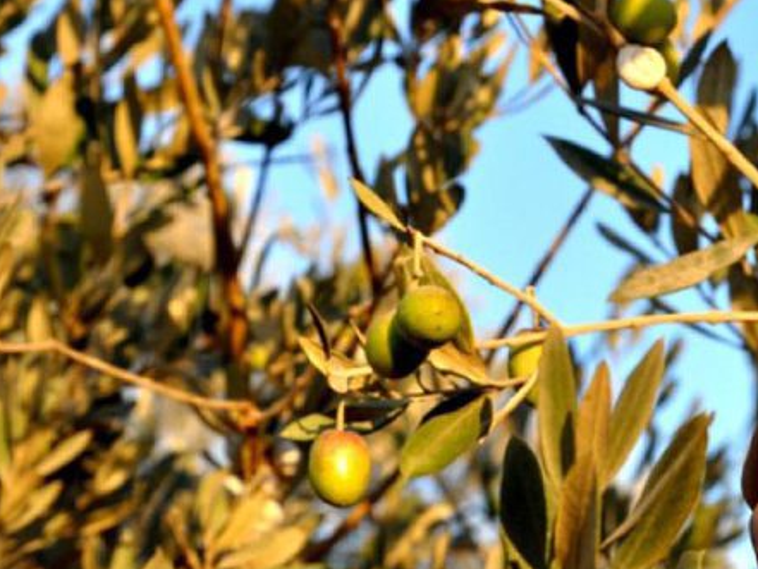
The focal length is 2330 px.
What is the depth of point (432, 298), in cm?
60.5
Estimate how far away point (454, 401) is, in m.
0.642
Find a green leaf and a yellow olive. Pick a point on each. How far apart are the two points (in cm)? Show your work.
Green leaf: pixel (660, 506), depth ≈ 56.4 cm
Yellow olive: pixel (339, 468), depth ≈ 64.8 cm
Gap in the image plane ≈ 8.8 cm
Depth gap = 64.8 - 56.4 = 8.4 cm
Total distance = sqrt(gap in the image plane^2 + depth gap^2) = sqrt(8.8^2 + 8.4^2) = 12.2 cm
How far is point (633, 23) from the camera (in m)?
0.711
